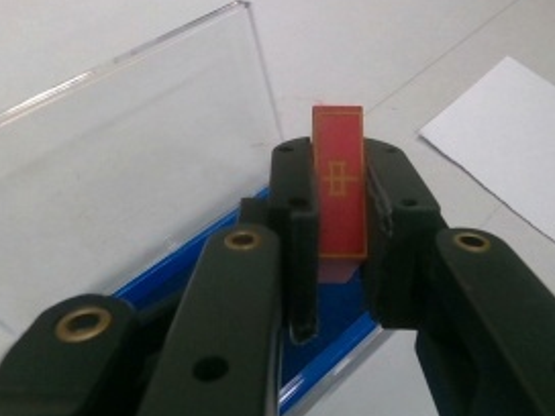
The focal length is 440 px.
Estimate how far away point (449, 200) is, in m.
0.24
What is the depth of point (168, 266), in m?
0.19
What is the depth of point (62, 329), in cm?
6.2
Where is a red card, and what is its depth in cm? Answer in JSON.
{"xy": [339, 190], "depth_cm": 10.4}
